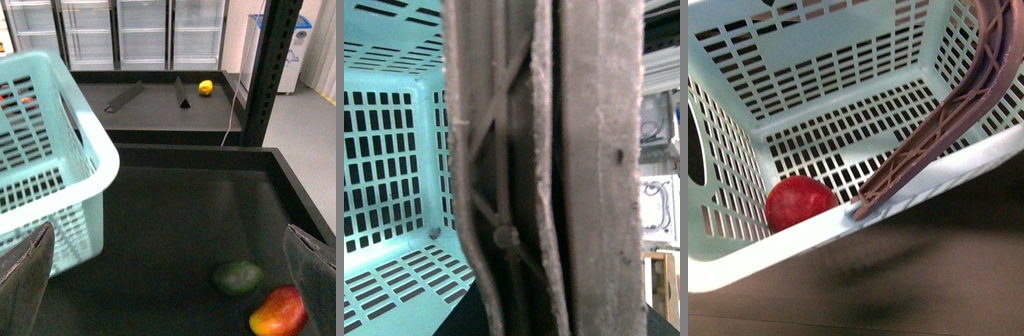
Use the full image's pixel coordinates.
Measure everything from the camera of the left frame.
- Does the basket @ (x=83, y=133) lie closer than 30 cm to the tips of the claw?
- yes
